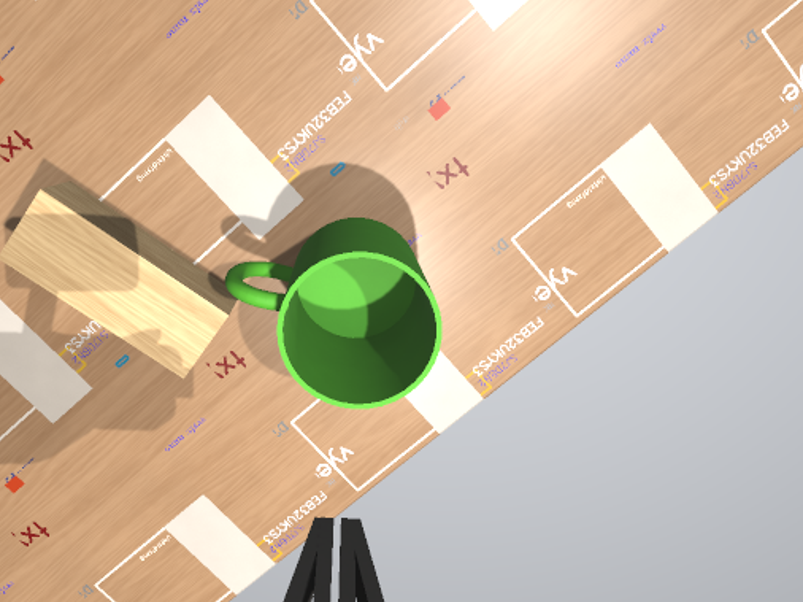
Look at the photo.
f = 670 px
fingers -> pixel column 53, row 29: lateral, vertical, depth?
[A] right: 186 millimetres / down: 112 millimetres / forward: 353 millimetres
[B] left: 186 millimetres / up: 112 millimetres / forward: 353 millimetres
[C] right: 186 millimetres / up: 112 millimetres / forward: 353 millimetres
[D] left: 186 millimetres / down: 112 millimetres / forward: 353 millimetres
B
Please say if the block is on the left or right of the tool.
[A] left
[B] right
A
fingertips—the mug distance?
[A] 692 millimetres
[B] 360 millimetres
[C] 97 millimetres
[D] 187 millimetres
B
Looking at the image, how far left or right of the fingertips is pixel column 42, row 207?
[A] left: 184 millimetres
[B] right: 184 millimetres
A
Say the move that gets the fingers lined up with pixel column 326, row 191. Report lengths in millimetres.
Left: 15 millimetres / up: 9 millimetres.
